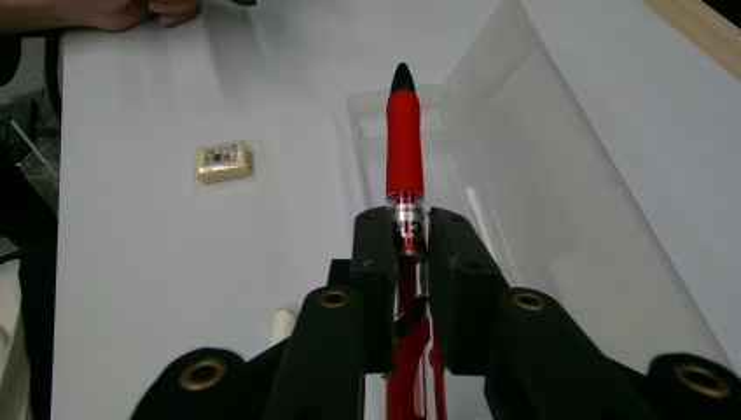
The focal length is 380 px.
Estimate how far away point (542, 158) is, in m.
0.19
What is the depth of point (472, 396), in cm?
19.2
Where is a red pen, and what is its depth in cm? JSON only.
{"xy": [404, 380], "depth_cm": 8.2}
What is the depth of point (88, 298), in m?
0.22
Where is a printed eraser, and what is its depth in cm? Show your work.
Location: (222, 160)
Endpoints: (197, 166), (247, 158)
Size in the image = √((247 - 197)² + (166 - 158)²) = 51 px
Real size ≈ 3.3 cm
Distance = focal length · real size / size in the image = 380 · 3.3 / 51 = 24.6 cm
